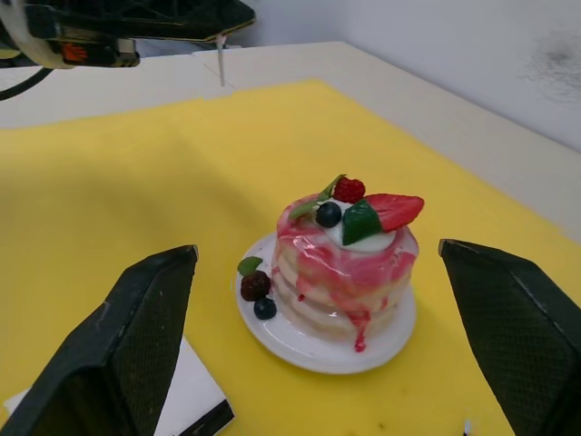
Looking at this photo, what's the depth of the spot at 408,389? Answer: around 20.6 cm
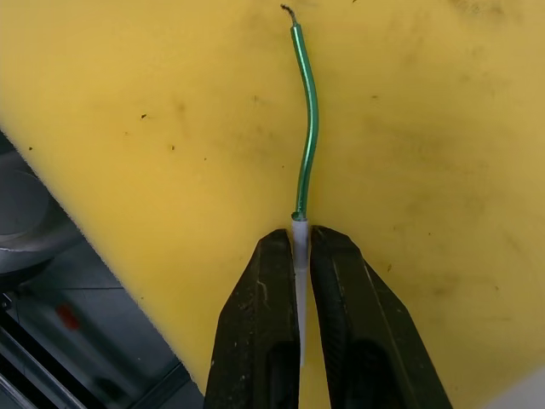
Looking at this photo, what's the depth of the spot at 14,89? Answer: around 9.9 cm
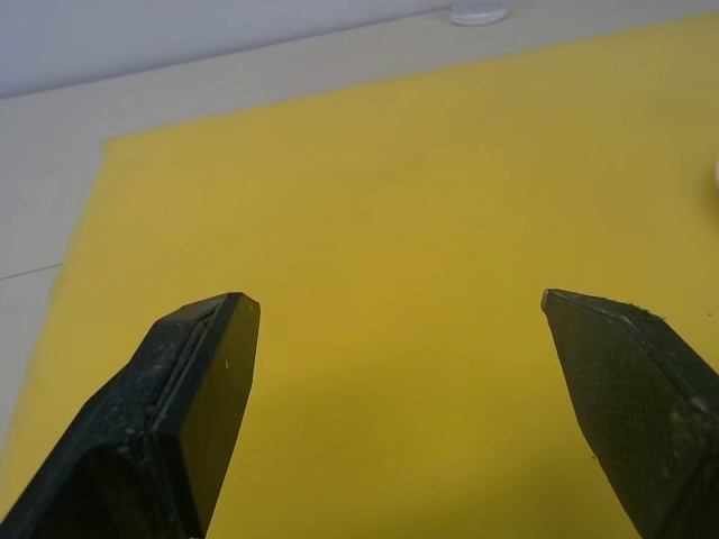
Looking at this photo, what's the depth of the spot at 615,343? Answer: around 7.4 cm
